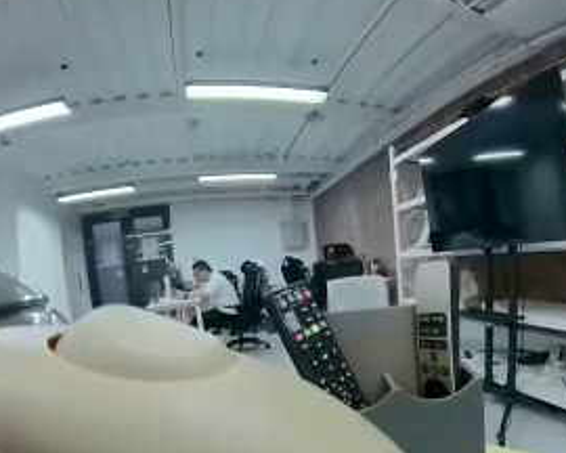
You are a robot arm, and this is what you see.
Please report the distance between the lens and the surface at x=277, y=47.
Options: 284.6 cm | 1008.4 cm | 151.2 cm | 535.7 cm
284.6 cm
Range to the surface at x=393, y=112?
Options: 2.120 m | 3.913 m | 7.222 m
3.913 m
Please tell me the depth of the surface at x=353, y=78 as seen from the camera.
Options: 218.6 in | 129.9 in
129.9 in
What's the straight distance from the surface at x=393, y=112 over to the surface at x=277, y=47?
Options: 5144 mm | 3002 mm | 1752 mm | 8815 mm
1752 mm
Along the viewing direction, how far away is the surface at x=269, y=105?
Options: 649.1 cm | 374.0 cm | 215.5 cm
374.0 cm
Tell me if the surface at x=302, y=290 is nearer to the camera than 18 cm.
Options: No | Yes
No
